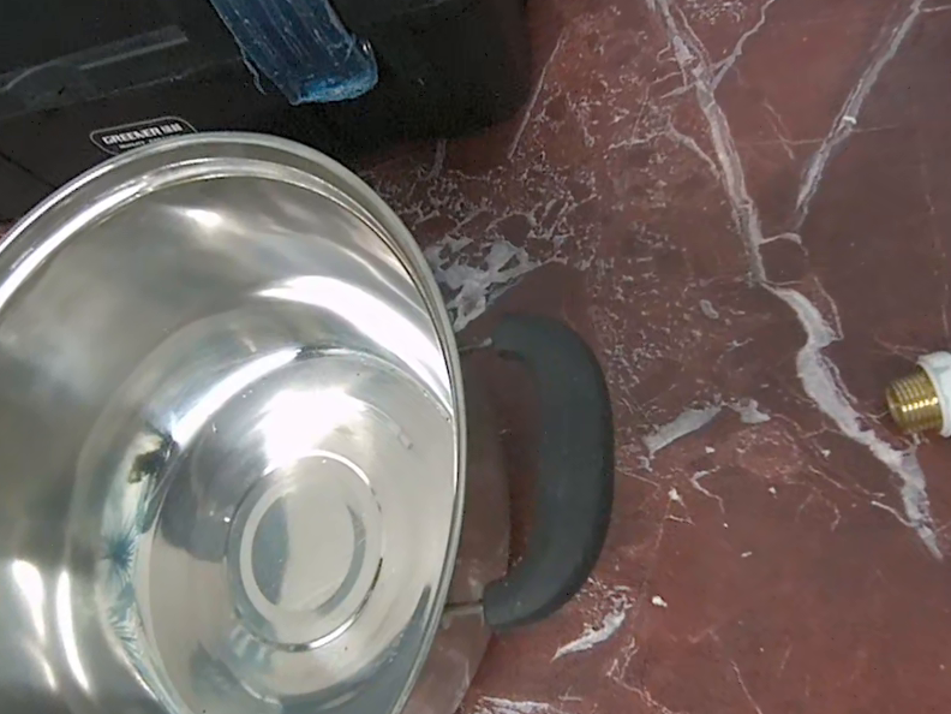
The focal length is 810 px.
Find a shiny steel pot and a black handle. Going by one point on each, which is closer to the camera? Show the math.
Shiny steel pot: at (184, 591), depth ≈ 40.1 cm
Black handle: at (536, 340), depth ≈ 23.3 cm
Depths: 23.3 < 40.1
Answer: black handle
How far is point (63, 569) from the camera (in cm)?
38.4
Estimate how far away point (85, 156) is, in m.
0.445
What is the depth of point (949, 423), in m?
0.281
